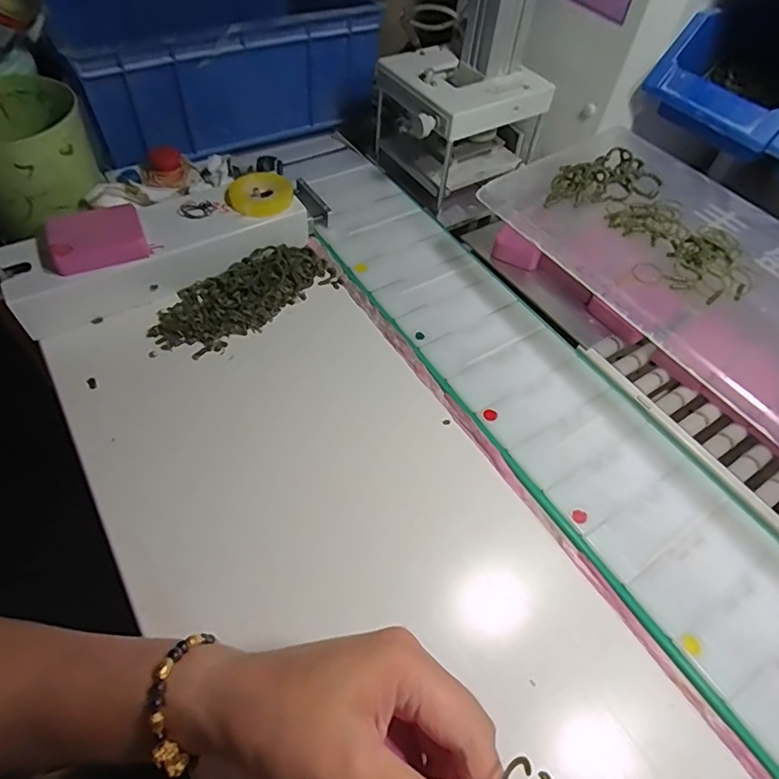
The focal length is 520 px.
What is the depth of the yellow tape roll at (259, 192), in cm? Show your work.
Edges: (224, 196), (293, 196)
Real span ≈ 6.5 cm
Apparent span = 293 − 224 = 69 px
Depth = focal length × real span / apparent span = 520 × 6.5 / 69 = 49.0 cm
